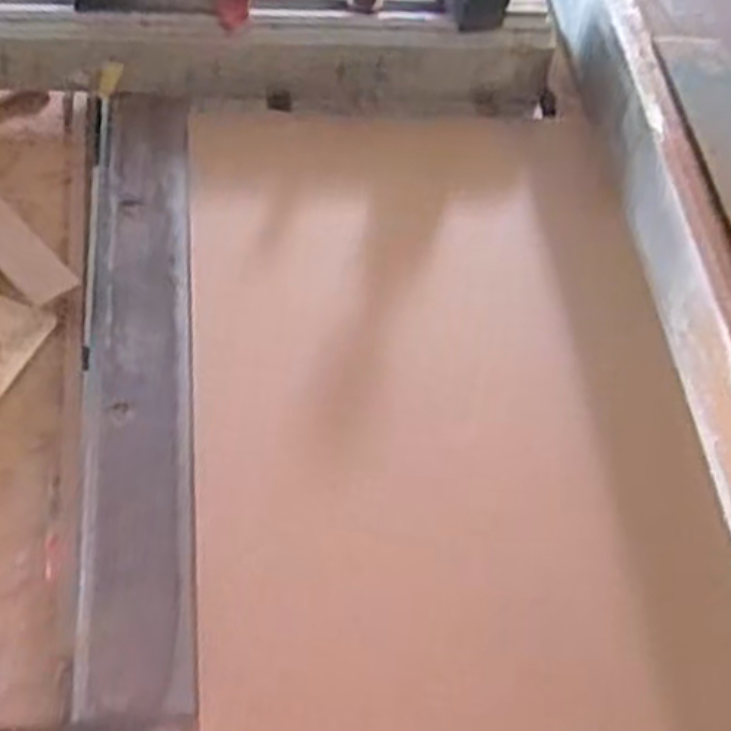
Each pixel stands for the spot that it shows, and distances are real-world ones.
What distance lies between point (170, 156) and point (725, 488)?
0.470 meters

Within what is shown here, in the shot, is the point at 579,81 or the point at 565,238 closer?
the point at 565,238

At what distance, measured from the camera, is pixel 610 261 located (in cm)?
81.8

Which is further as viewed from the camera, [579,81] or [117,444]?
[579,81]

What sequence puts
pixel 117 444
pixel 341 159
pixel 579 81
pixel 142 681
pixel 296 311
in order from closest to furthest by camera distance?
1. pixel 142 681
2. pixel 117 444
3. pixel 296 311
4. pixel 341 159
5. pixel 579 81

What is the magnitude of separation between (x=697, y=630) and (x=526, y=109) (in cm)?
46.7

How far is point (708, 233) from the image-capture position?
76.4 centimetres

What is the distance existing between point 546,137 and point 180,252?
0.323m

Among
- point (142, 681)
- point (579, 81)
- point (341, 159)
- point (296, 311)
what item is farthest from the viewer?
point (579, 81)

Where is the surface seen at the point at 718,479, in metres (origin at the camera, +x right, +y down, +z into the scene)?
(0.224, 0.073, 0.707)

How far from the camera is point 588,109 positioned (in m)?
0.953

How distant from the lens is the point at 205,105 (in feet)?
2.914

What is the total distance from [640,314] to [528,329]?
0.279 ft

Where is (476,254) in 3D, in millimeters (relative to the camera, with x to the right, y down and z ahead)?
(80, -80, 804)

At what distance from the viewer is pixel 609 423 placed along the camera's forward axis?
0.715 m

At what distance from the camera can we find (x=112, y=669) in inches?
23.88

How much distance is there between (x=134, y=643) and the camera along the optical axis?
612 mm

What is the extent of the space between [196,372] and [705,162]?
0.403 meters

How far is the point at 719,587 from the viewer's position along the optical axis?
0.664 metres

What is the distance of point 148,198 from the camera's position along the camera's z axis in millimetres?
819

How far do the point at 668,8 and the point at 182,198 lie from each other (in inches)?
20.49

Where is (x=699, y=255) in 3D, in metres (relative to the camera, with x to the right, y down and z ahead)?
(0.220, -0.072, 0.741)

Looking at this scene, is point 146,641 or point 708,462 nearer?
point 146,641
